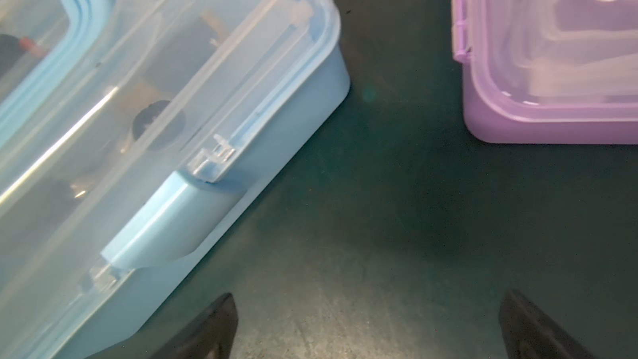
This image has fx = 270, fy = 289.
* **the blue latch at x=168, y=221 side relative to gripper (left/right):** Left
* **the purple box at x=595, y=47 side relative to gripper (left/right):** Right
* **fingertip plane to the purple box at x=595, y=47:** 2.0 inches
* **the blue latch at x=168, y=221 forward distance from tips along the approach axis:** 1.5 inches
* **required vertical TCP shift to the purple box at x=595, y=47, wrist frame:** Up 3.1 inches
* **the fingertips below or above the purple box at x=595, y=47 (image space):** Below
